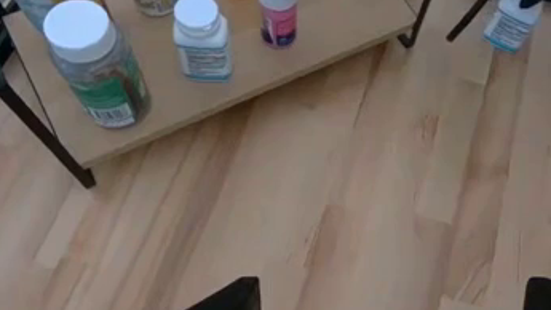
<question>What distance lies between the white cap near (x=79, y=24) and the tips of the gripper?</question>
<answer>0.410 m.</answer>
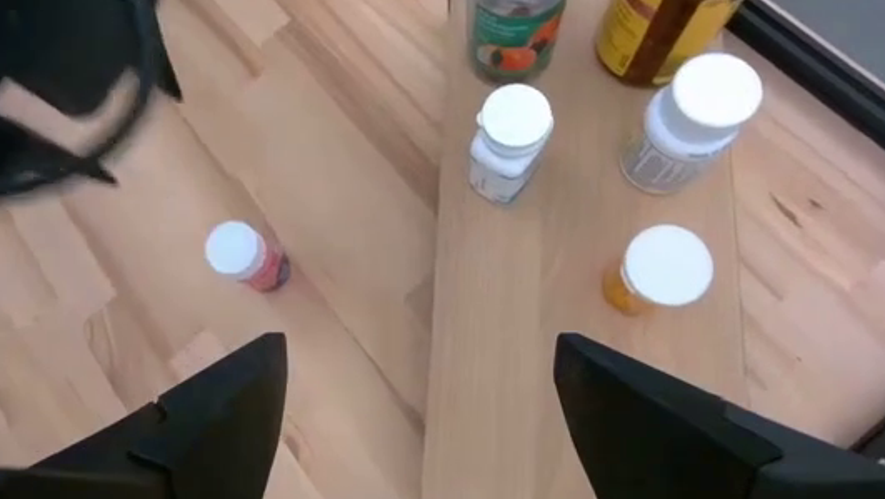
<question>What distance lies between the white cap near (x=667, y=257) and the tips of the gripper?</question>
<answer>0.236 m.</answer>
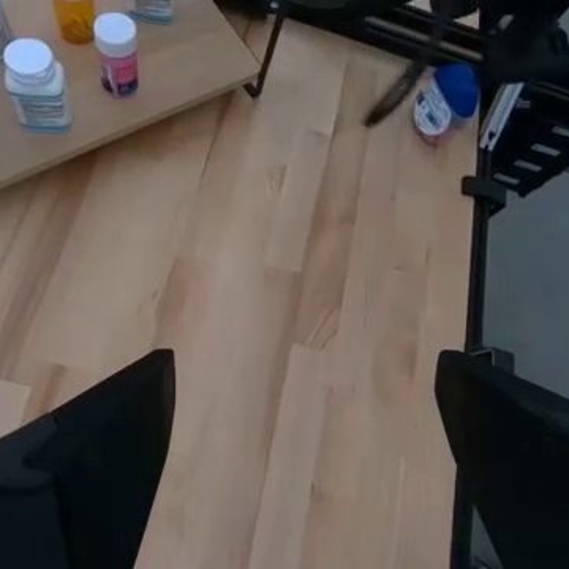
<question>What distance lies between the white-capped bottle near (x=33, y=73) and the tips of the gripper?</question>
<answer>0.437 m.</answer>
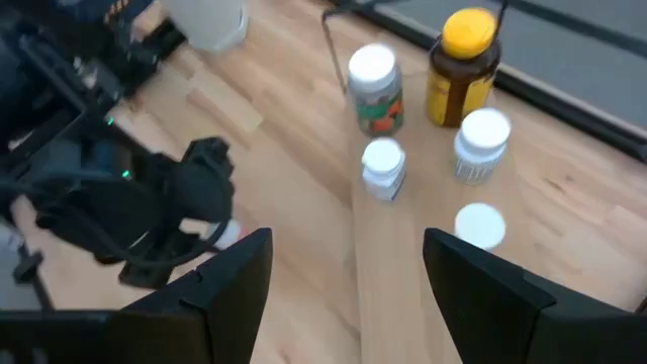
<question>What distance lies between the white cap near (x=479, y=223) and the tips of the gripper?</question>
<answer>0.247 m.</answer>
